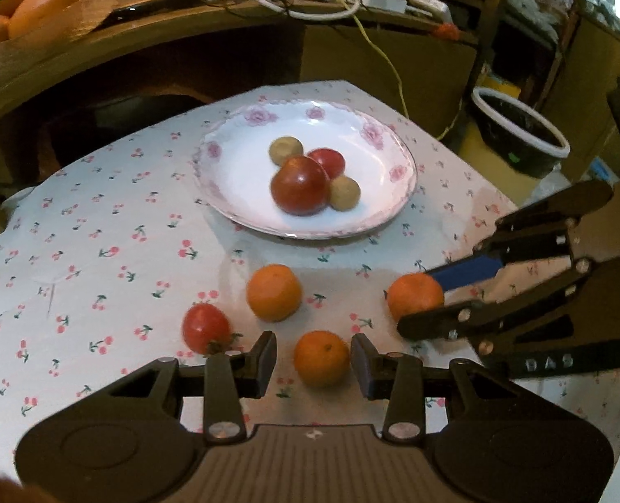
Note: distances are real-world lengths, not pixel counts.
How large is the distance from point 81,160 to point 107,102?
84mm

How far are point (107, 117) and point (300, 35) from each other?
0.924ft

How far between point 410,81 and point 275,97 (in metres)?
0.281

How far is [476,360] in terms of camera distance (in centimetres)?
17.4

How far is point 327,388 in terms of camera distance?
16.2 cm

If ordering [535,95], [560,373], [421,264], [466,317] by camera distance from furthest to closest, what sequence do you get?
[535,95] → [421,264] → [466,317] → [560,373]

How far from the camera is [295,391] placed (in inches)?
6.26

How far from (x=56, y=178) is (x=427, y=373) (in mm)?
372

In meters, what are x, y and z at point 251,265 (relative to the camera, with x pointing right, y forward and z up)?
(-0.040, 0.206, -0.009)

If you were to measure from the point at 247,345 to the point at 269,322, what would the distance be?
20mm

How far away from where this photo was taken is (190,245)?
21.0cm

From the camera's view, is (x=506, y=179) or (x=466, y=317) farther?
(x=506, y=179)

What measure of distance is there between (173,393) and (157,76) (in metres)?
0.386

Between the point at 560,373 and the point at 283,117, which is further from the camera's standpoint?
the point at 283,117

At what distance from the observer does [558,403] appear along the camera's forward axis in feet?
0.502

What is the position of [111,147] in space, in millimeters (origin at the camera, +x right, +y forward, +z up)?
(-221, 275, 119)

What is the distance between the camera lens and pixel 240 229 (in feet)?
0.731

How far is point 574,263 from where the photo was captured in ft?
0.312

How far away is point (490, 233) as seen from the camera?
24.6 centimetres

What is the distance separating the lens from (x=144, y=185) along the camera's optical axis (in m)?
0.244

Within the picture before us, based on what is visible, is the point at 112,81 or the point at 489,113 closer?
the point at 112,81

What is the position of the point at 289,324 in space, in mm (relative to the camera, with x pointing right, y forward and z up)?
(-13, 184, -45)

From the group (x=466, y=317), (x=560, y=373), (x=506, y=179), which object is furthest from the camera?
(x=506, y=179)
